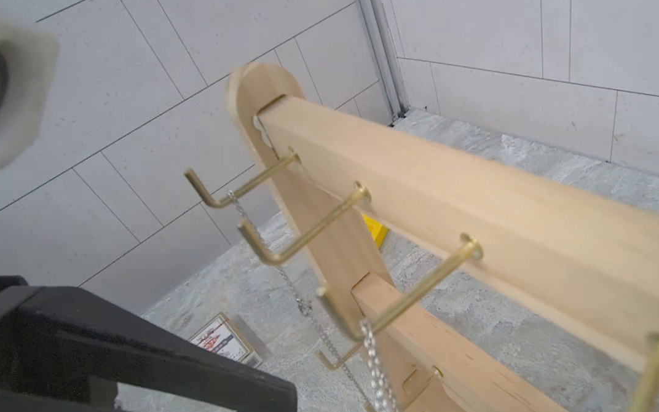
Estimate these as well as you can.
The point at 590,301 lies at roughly 6.3 cm from the camera.
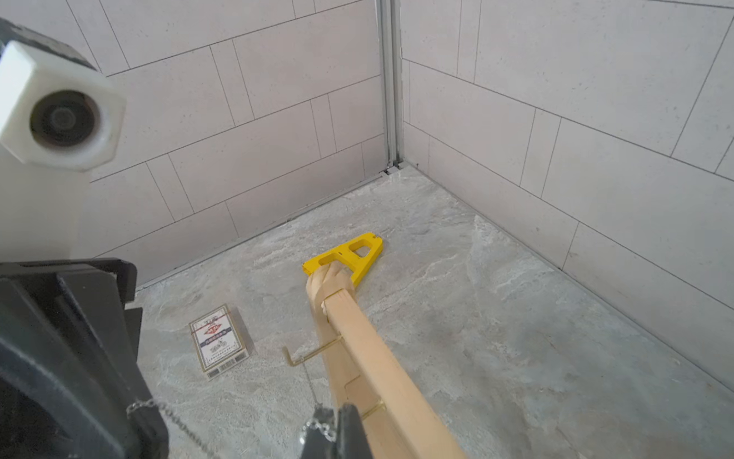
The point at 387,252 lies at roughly 63.2 cm from the camera.
